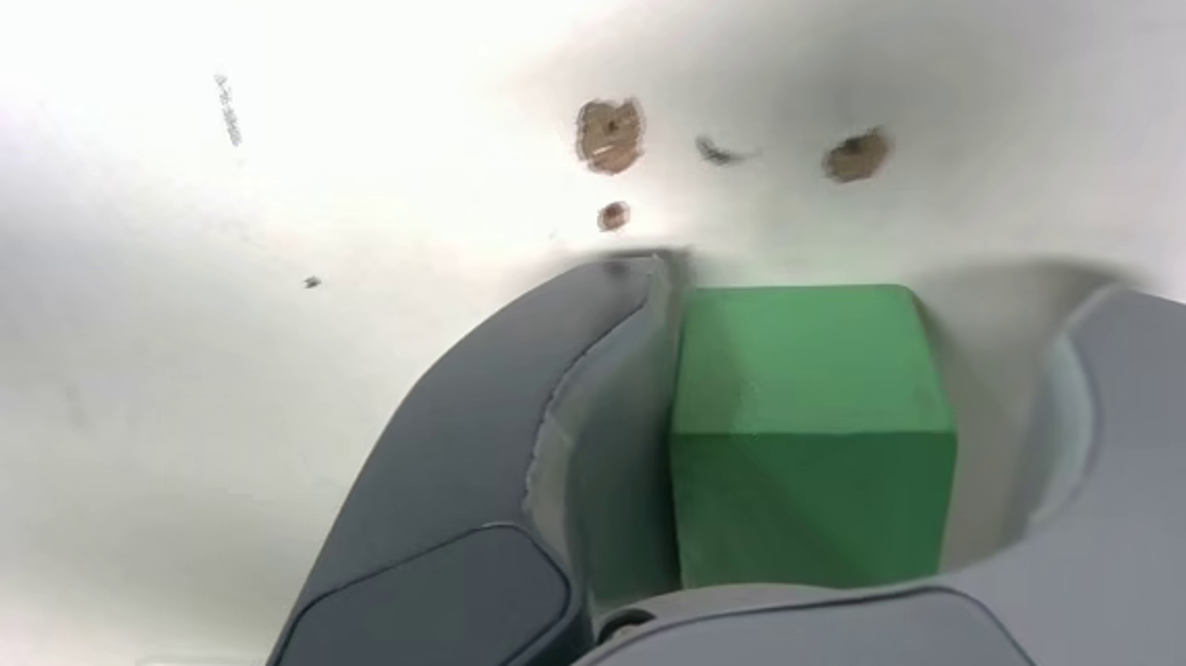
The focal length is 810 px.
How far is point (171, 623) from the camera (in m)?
0.214
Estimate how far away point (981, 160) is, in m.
0.127
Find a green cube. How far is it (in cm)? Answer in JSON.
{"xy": [813, 422], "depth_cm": 11.2}
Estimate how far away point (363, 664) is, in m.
0.065
